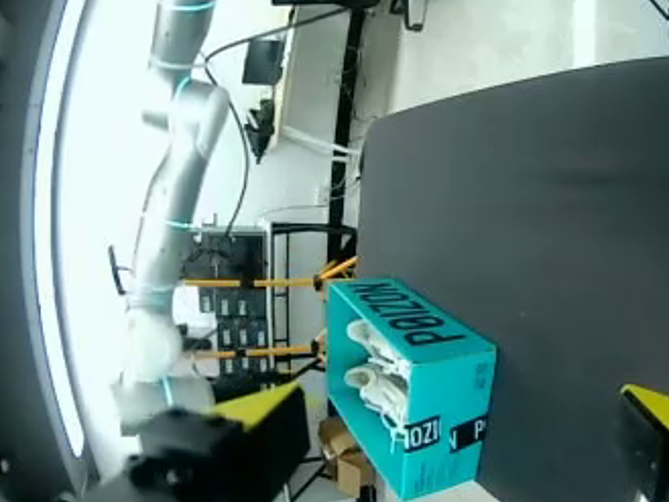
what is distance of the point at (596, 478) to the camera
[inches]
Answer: ~16.8 in
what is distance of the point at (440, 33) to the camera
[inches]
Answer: ~85.3 in
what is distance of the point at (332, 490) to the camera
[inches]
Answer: ~132.5 in
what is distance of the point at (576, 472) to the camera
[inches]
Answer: ~18.2 in
